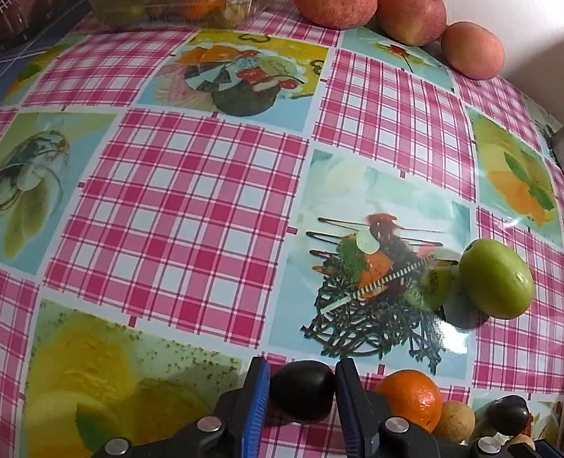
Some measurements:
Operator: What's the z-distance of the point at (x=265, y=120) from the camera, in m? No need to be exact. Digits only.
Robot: 0.18
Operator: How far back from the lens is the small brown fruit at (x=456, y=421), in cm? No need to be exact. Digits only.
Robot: 10
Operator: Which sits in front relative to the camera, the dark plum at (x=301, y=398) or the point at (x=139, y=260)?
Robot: dark plum at (x=301, y=398)
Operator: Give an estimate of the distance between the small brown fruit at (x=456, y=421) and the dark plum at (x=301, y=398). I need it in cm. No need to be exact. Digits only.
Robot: 8
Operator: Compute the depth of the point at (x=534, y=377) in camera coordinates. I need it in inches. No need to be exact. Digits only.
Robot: 5
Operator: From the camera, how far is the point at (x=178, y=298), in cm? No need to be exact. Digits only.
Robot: 13
